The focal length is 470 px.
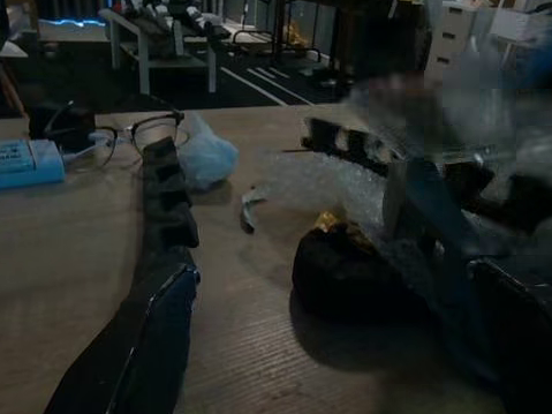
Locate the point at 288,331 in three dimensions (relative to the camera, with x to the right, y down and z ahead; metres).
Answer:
(0.008, 0.074, 0.276)

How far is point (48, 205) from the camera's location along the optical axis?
0.390 m

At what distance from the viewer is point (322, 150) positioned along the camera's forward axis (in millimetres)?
447

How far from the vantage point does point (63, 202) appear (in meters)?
0.397

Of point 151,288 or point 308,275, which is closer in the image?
point 151,288

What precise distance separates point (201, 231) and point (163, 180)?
0.267ft

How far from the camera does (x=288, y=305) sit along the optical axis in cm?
29.9

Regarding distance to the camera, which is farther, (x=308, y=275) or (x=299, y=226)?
(x=299, y=226)

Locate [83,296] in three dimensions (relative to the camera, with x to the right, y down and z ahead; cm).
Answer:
(-11.9, 5.6, 29.5)

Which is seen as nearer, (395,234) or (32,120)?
(395,234)

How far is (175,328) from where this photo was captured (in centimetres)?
8.9

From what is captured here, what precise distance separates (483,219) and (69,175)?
1.164 feet

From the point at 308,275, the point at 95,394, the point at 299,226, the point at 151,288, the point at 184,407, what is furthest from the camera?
the point at 299,226

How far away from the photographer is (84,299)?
0.961ft

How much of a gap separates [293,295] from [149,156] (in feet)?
0.718

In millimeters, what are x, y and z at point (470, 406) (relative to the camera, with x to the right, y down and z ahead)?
(101, 104, 237)

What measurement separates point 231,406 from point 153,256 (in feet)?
0.357

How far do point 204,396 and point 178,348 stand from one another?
156 mm

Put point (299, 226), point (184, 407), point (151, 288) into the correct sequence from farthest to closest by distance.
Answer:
point (299, 226), point (184, 407), point (151, 288)

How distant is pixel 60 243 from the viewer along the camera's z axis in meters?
0.345

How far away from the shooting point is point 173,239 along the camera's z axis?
320 millimetres

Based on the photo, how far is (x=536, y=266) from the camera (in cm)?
28.2

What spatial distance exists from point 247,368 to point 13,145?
327 millimetres
